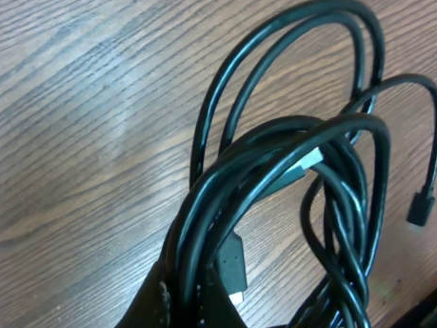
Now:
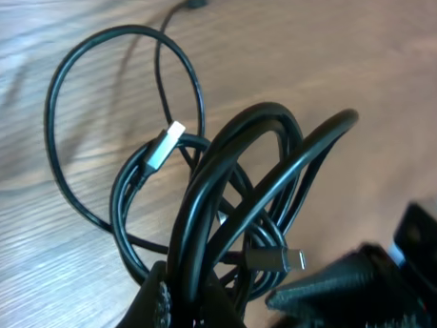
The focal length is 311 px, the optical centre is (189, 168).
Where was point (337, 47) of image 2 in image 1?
out of view
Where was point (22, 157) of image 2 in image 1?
[13, 206]
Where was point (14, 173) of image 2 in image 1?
[10, 222]
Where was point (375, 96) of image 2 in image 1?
out of view
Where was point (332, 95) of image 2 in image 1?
[389, 49]
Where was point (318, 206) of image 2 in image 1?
[402, 193]
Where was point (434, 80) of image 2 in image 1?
out of view
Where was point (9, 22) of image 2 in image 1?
out of view
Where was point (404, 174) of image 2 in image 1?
out of view
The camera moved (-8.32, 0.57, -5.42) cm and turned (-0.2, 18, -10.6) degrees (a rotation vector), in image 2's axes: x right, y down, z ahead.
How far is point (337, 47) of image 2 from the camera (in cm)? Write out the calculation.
In image 1: out of view, so can't triangulate
Depth ~ 44.6 cm
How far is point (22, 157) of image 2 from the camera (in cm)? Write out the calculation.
In image 1: (13, 206)
Lens distortion: small
Without the rotation = (13, 206) rotated by (0.2, -18, 10.6) degrees = (-156, 162)
Disparity in x = -156 - 22 = -178 px
Pixels from centre = -156 - 189 = -345 px
Depth = (focal length * move right - pixels from centre * move ahead) / disparity = (311 * (-8.32) - (-345) * (-5.42)) / (-178) = (-2587.52 - 1869.9) / (-178) = -4457.42 / (-178) = 25.0 cm
